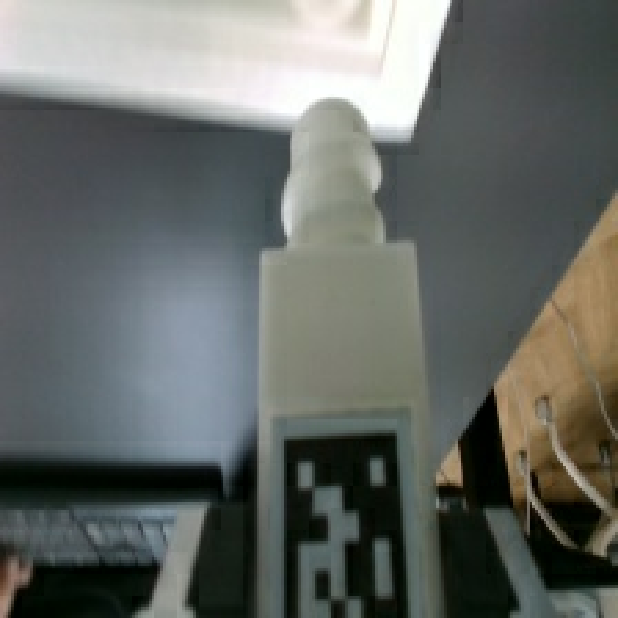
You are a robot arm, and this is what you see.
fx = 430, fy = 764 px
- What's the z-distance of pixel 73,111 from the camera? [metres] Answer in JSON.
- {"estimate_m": 0.218}
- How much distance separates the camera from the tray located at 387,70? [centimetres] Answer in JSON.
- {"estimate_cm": 17.8}
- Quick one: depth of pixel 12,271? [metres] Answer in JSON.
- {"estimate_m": 0.275}
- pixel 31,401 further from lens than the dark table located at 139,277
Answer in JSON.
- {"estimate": true}
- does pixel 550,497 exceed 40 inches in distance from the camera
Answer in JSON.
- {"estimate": true}
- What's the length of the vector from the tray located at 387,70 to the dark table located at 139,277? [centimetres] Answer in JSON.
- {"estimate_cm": 18.4}
